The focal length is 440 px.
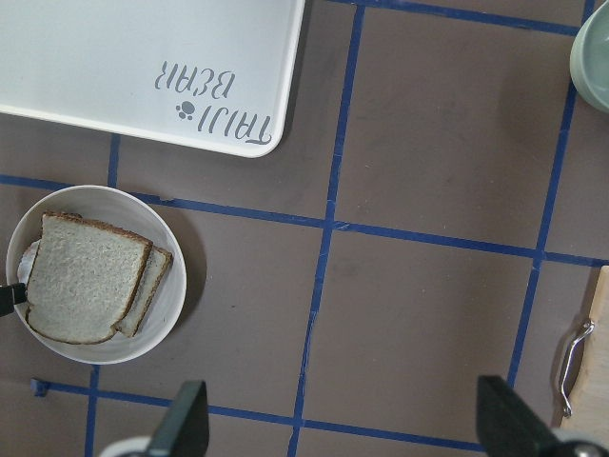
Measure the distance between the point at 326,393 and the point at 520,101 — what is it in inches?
15.43

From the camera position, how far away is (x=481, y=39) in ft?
1.52

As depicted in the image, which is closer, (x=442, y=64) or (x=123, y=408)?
(x=442, y=64)

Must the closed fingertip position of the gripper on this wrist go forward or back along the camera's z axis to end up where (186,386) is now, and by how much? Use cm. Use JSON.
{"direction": "back", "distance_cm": 1.9}

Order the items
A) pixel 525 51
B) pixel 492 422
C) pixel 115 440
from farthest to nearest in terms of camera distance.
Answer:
1. pixel 115 440
2. pixel 525 51
3. pixel 492 422

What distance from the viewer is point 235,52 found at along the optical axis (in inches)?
18.44

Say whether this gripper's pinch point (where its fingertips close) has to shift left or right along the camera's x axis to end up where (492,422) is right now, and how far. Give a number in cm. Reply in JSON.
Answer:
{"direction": "right", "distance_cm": 4.5}

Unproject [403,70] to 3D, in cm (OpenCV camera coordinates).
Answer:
(10.0, -16.5, 46.8)

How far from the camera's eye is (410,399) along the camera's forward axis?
0.52 m

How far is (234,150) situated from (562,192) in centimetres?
36.1

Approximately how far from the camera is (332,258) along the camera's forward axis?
1.626 feet

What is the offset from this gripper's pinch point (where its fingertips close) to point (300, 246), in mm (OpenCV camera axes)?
(-22, -37, 335)

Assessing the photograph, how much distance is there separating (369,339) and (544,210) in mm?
241

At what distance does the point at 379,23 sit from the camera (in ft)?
1.52

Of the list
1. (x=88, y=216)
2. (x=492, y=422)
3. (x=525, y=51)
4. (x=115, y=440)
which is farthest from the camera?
(x=115, y=440)

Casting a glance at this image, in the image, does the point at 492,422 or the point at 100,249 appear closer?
the point at 492,422

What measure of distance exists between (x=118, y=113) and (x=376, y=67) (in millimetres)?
284

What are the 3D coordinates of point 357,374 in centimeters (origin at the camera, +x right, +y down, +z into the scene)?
(5.5, 17.4, 51.2)

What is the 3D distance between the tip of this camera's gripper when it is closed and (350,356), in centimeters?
36.4

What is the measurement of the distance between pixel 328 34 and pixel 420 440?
47.4cm

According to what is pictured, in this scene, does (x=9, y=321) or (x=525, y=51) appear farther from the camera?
(x=9, y=321)

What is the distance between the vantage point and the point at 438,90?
1.541ft

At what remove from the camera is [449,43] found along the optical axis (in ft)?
1.52

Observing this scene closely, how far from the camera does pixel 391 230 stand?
49.0 cm

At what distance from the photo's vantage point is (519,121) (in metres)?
0.47

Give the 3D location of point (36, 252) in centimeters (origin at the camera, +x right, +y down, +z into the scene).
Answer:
(-28.4, 2.8, 45.5)

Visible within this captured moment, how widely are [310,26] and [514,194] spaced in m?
0.28
